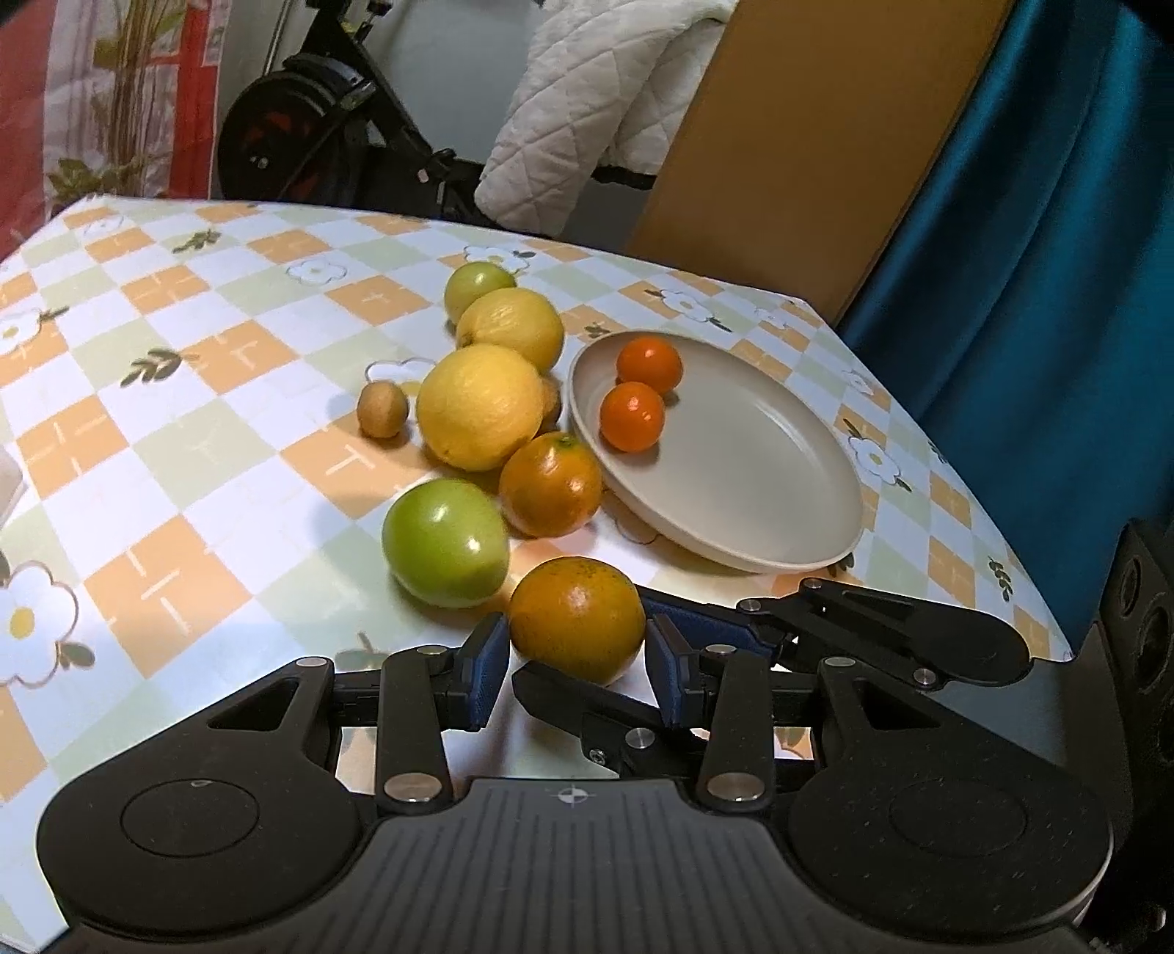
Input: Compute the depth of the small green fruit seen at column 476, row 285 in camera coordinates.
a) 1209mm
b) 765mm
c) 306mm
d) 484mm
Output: c)
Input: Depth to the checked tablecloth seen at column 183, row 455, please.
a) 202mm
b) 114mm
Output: a)
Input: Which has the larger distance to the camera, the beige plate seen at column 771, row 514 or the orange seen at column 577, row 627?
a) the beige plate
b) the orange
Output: a)
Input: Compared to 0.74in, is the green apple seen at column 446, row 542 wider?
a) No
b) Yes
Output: b)
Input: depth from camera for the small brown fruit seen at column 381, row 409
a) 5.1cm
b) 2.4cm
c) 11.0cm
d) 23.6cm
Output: d)
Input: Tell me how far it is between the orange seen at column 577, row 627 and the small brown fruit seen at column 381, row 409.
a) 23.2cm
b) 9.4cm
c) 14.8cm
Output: c)
